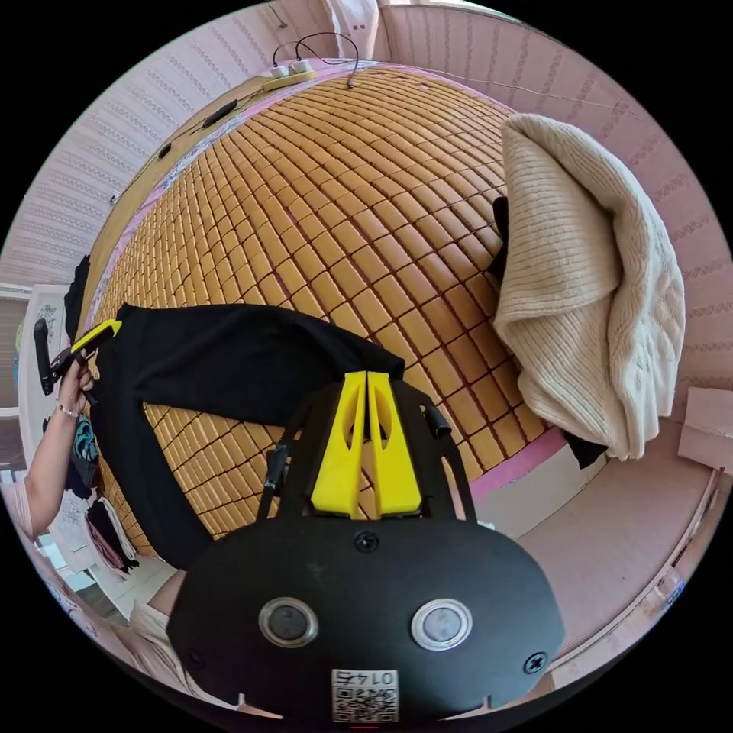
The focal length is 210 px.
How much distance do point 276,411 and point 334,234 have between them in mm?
230

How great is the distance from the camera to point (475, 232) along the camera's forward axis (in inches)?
8.31

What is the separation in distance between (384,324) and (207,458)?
340 mm

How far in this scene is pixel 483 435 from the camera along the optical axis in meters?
0.21

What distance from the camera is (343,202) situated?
0.23 meters

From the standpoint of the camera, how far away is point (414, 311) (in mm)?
221

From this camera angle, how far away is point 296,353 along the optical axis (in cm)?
23.8

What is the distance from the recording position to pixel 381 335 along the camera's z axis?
0.23 metres

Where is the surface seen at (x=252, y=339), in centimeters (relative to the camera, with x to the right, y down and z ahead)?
(-14.7, -4.2, 24.9)

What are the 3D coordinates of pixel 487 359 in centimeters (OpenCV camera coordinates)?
(13.0, -1.4, 21.0)

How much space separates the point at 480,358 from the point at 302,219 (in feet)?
0.93

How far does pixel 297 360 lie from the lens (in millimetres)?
238

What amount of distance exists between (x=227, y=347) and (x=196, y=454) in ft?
0.65

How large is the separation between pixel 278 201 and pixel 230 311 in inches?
7.17

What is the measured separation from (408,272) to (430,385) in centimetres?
12.6

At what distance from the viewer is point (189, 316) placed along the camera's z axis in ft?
0.86

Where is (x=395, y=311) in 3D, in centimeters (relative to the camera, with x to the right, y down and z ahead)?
(3.1, -6.6, 22.4)

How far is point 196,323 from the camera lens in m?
0.26
